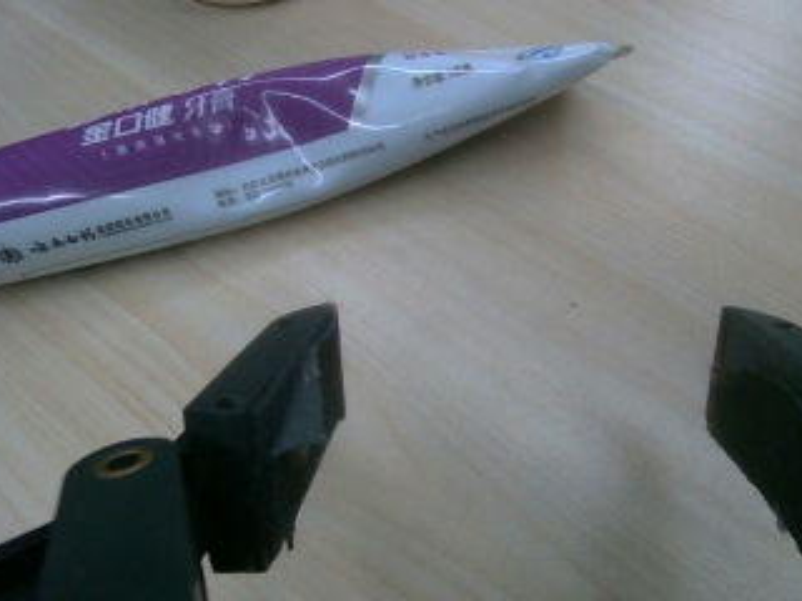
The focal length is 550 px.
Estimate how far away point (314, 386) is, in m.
0.081
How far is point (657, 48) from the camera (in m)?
0.191
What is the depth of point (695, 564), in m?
0.114
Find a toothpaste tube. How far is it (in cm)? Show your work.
Location: (231, 154)
Opposite edges: (261, 74), (297, 210)
Span in the image = sqrt((297 - 261)^2 + (210 - 74)^2) = 141 px
Physical span: about 3.6 cm
Distance = focal length * physical span / span in the image = 550 * 3.6 / 141 = 14.0 cm
